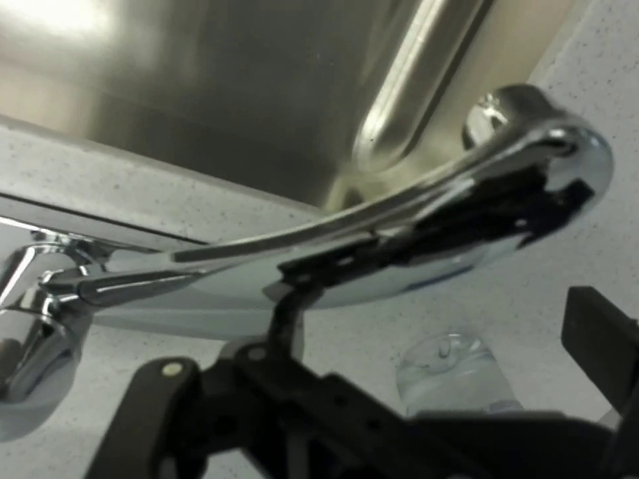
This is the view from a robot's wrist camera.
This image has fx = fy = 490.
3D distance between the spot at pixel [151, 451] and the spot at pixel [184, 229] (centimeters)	18.4
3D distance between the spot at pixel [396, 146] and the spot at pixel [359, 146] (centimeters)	3.0
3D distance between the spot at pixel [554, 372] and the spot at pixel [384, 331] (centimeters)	15.7
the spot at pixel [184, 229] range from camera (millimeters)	260
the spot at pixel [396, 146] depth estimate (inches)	14.9
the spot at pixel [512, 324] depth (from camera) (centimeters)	33.9
